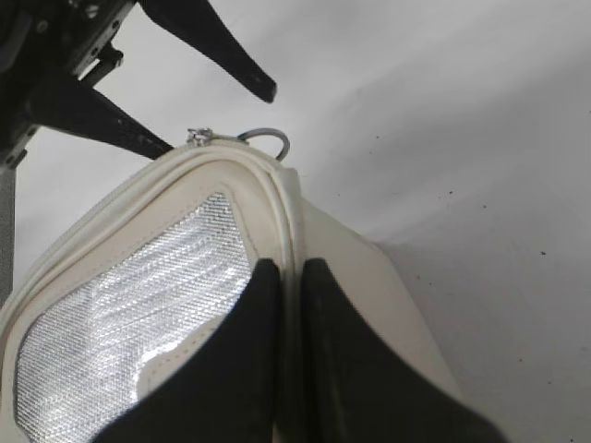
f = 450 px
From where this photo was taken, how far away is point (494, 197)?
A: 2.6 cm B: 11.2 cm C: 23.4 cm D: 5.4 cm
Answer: C
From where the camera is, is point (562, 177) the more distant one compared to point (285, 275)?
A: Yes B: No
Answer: A
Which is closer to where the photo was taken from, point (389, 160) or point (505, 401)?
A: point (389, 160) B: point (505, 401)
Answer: B
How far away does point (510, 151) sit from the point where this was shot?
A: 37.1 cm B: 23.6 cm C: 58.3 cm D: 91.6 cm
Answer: B
